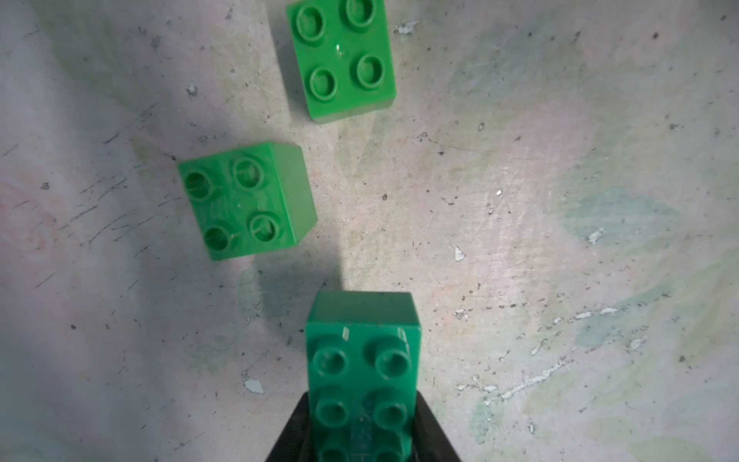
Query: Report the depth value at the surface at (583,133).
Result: That's 105 millimeters.
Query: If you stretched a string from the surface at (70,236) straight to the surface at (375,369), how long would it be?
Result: approx 159 millimeters
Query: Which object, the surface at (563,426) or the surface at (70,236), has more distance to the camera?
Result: The surface at (563,426), by depth.
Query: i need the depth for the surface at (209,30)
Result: 98 millimeters, roughly.
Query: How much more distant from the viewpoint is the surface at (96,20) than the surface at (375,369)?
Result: 25 millimeters more distance.
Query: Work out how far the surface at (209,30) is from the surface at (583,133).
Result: Looks like 151 millimeters.
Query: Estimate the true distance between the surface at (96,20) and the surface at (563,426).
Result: That's roughly 289 millimeters.
